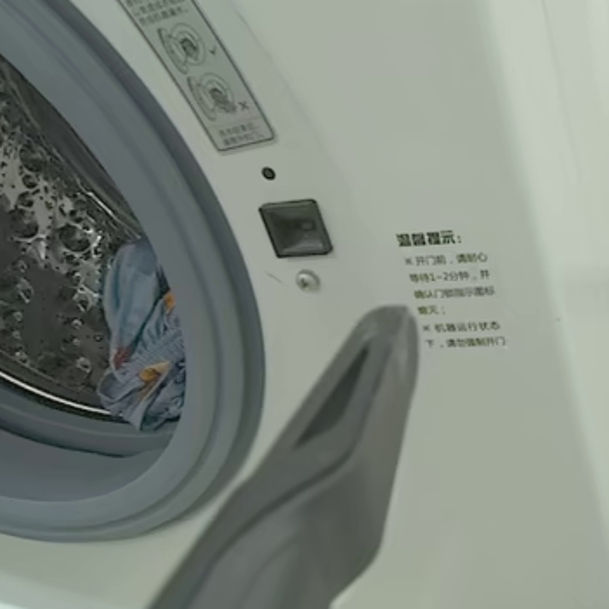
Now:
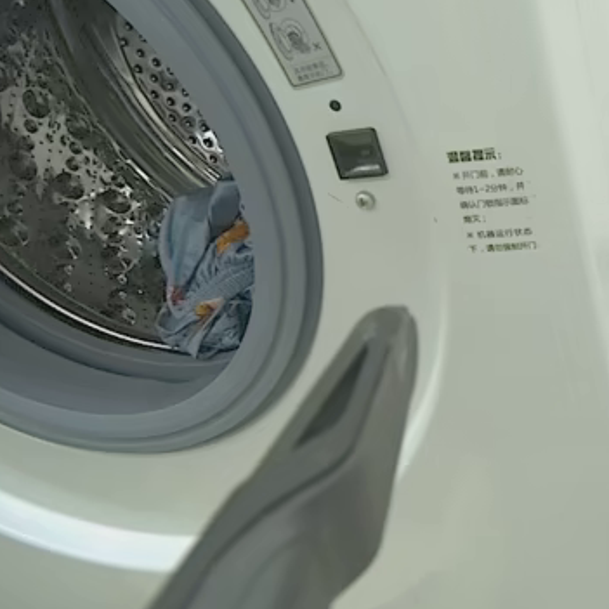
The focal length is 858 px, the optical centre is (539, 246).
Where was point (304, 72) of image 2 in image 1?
[231, 134]
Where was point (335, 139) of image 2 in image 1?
[270, 212]
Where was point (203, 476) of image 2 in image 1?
[147, 563]
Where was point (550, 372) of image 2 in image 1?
[524, 477]
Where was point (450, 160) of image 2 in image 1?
[400, 243]
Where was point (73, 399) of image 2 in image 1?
[2, 479]
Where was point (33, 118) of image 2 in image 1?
out of view
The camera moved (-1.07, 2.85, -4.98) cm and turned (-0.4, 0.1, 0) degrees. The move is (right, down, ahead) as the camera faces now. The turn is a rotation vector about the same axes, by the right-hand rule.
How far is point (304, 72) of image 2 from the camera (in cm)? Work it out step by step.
Match in image 1: (231, 134)
Lens distortion: small
With the camera's turn undone = (231, 134) rotated by (0.4, -0.1, 0) degrees = (229, 128)
Disparity in x = 229 − 304 = -75 px
Pixels from centre = 229 − 539 = -310 px
Depth = (focal length × move right − pixels from centre × move ahead) ÷ disparity = (858 × (-1.07) − (-310) × (-4.98)) ÷ (-75) = (-918.06 − 1543.8) ÷ (-75) = -2461.86 ÷ (-75) = 32.8 cm
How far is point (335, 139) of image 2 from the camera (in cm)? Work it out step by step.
Match in image 1: (270, 212)
Lens distortion: small
With the camera's turn undone = (270, 212) rotated by (0.4, -0.1, 0) degrees = (268, 206)
Disparity in x = 268 − 335 = -67 px
Pixels from centre = 268 − 539 = -271 px
Depth = (focal length × move right − pixels from centre × move ahead) ÷ disparity = (858 × (-1.07) − (-271) × (-4.98)) ÷ (-67) = (-918.06 − 1349.58) ÷ (-67) = -2267.64 ÷ (-67) = 33.8 cm
